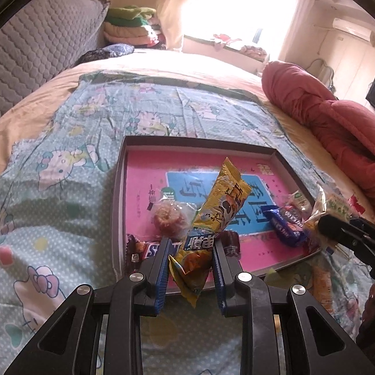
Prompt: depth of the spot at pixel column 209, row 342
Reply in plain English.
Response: The estimated depth of the spot at pixel column 209, row 342 from the camera is 12 centimetres.

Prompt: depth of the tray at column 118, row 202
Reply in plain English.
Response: The estimated depth of the tray at column 118, row 202 from the camera is 19 centimetres.

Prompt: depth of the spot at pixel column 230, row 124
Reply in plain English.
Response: The estimated depth of the spot at pixel column 230, row 124 from the camera is 43 centimetres.

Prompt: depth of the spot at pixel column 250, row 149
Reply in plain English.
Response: The estimated depth of the spot at pixel column 250, row 149 from the camera is 33 centimetres.

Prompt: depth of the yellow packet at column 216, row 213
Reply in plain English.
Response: The estimated depth of the yellow packet at column 216, row 213 from the camera is 12 centimetres.

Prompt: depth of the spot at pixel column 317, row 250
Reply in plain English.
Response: The estimated depth of the spot at pixel column 317, row 250 from the camera is 18 centimetres.

